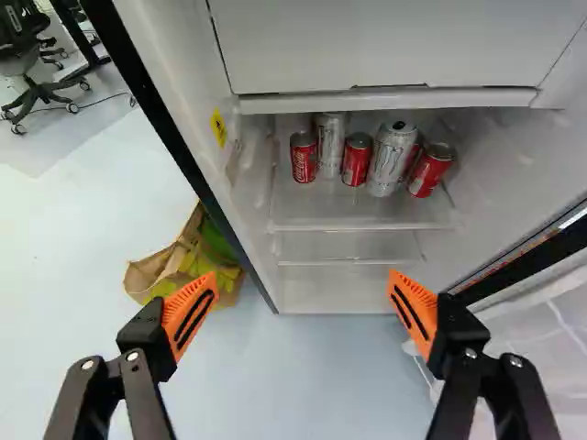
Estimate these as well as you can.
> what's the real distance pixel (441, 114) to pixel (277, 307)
Roughly 64.6 centimeters in a straight line.
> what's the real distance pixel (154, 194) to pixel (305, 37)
Roughly 109.7 centimeters in a straight line.
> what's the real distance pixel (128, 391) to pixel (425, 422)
Roughly 74.4 centimeters in a straight line.
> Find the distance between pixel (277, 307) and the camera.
The camera is 64.4 centimeters from pixel (277, 307).
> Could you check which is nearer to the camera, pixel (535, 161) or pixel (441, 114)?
Looks like pixel (535, 161).
